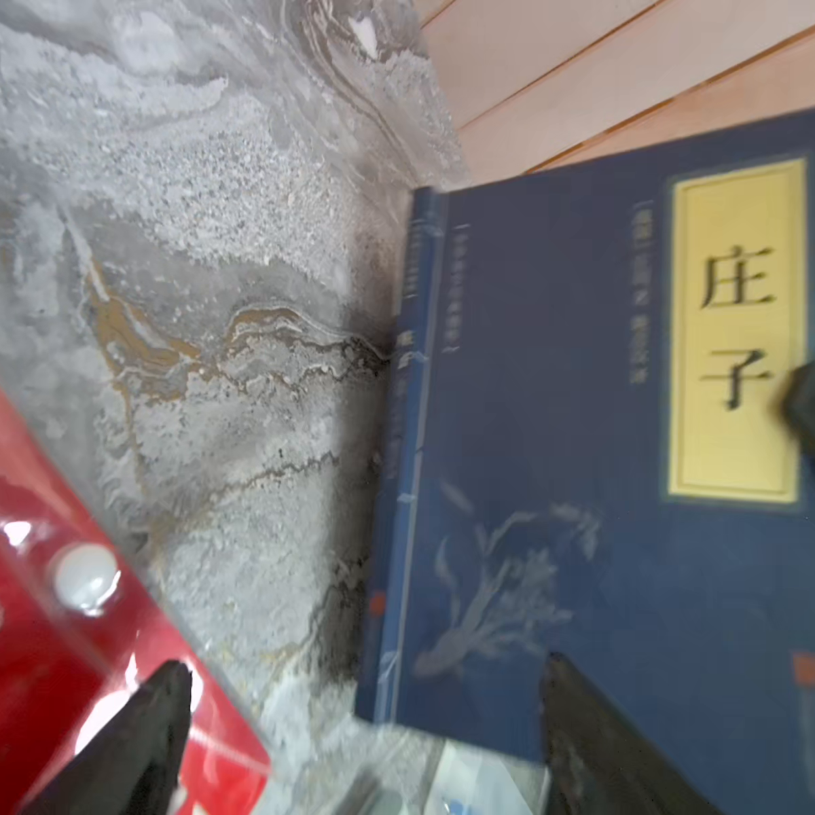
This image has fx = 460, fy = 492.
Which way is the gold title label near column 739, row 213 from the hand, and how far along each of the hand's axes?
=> 4.4 inches to the right, 3.1 inches up, 3.3 inches forward.
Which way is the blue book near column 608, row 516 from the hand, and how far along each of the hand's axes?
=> 3.0 inches to the right, 0.0 inches up, 1.9 inches forward.
